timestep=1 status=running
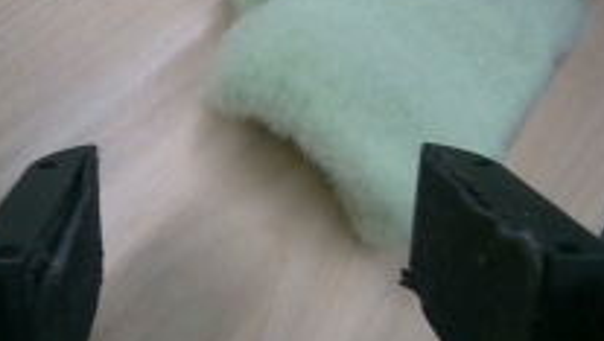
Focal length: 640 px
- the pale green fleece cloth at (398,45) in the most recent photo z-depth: 14.4 cm
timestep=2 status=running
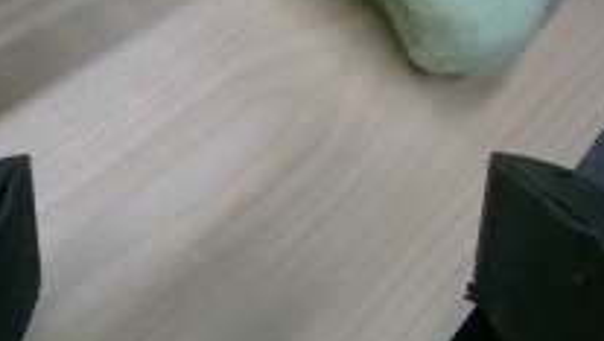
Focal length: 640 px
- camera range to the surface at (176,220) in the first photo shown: 13.7 cm
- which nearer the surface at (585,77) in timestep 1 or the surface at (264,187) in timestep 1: the surface at (264,187) in timestep 1
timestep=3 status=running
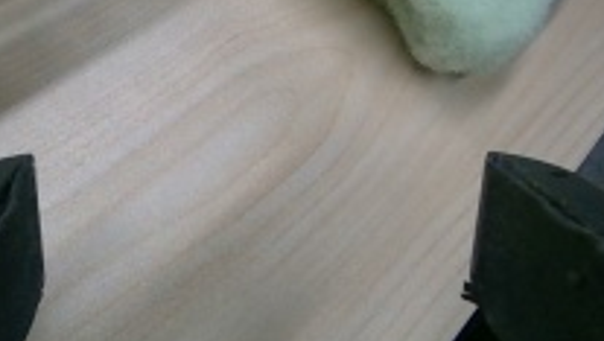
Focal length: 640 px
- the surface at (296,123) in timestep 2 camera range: 15.0 cm
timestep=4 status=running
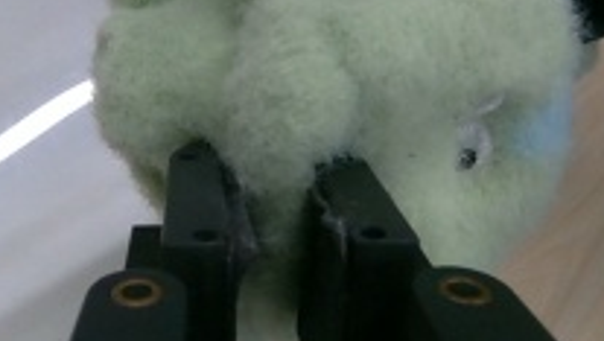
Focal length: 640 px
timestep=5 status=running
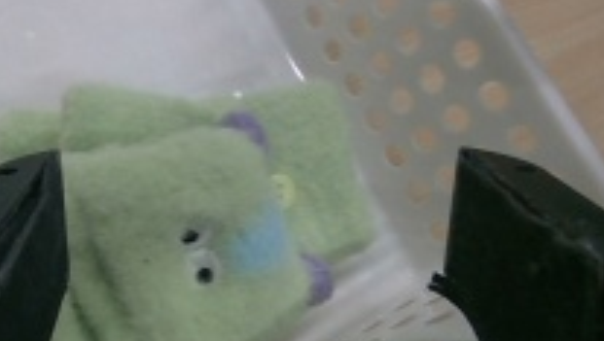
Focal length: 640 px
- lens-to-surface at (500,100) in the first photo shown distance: 15.4 cm
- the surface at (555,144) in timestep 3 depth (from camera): 18.0 cm
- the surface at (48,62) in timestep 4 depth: 21.3 cm
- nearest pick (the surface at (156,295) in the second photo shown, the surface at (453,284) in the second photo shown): the surface at (156,295) in the second photo shown
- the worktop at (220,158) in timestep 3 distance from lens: 13.7 cm
